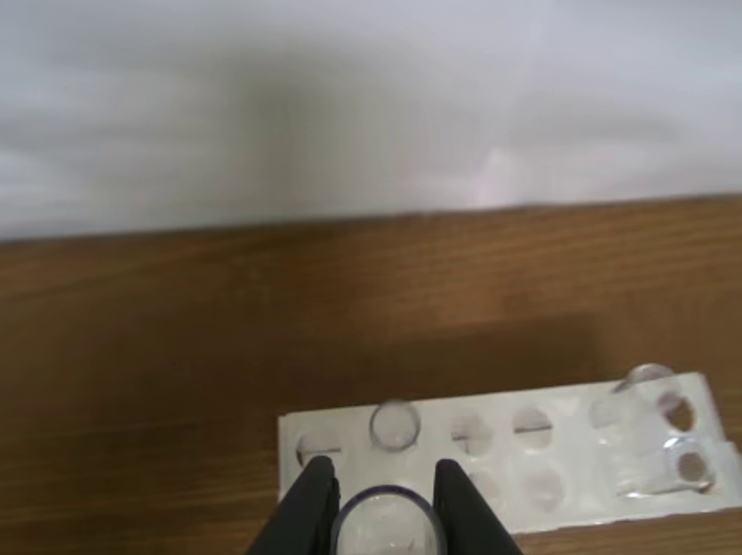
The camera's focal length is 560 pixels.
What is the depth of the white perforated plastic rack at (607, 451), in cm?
20.5
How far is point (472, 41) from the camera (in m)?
0.260
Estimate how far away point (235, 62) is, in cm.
25.9
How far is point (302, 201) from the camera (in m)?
0.357
